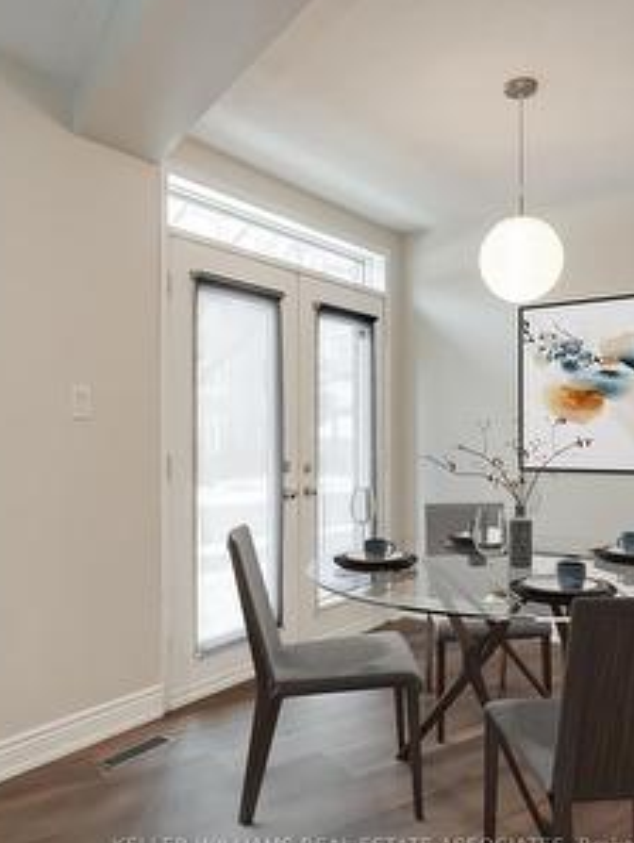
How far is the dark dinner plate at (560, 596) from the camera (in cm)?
212.5
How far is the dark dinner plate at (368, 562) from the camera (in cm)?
251.9
